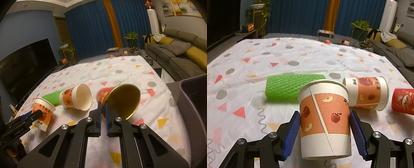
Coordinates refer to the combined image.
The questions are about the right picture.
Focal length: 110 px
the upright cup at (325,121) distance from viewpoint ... 9.8 centimetres
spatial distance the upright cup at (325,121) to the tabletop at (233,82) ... 24.6 centimetres
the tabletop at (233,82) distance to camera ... 23.2 centimetres
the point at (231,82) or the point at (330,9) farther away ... The point at (330,9)
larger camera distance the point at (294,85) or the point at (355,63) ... The point at (355,63)
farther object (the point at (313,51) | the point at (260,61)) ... The point at (313,51)
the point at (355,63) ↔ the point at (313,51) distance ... 16.1 centimetres
